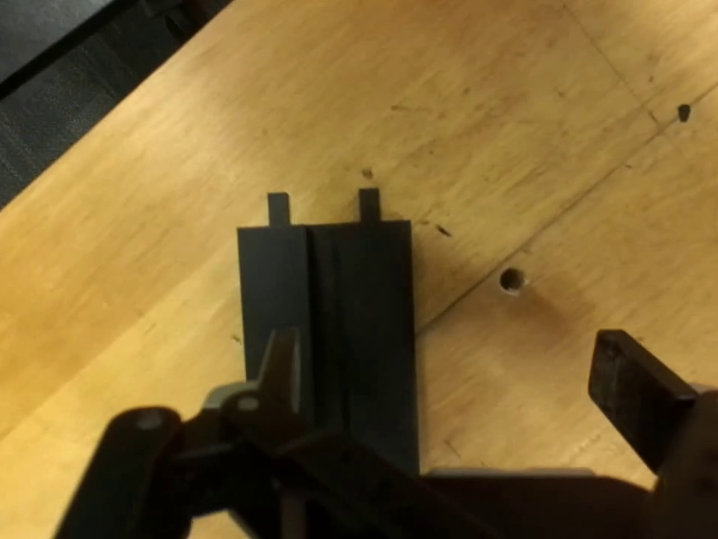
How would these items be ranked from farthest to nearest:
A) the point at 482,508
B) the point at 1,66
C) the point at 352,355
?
the point at 1,66, the point at 352,355, the point at 482,508

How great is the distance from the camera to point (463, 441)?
0.223 metres

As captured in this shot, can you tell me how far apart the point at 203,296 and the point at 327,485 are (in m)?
0.146

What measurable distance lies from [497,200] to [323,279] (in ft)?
0.246

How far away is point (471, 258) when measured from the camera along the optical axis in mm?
217

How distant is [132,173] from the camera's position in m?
0.213

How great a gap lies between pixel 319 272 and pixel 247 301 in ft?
0.095

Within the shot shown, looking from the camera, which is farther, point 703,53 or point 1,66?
point 1,66

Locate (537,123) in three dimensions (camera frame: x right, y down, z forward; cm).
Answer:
(6.9, -5.6, 21.4)

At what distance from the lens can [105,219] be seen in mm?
214

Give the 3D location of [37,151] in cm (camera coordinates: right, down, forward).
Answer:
(-63.6, -23.4, 107.1)

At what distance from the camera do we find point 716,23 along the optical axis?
0.212 meters

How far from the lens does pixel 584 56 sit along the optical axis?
0.696ft

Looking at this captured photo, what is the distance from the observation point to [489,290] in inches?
8.60

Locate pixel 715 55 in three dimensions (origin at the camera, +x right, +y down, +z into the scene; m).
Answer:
(0.135, -0.081, 0.213)

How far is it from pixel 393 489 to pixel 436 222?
0.146 m

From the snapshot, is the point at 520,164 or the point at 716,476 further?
the point at 520,164

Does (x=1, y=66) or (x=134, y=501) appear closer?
(x=134, y=501)

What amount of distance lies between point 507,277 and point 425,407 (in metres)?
0.061

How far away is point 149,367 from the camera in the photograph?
8.64 inches

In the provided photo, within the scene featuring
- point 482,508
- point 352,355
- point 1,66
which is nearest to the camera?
point 482,508

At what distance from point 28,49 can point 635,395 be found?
1.071 ft

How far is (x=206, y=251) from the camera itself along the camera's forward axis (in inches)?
8.50
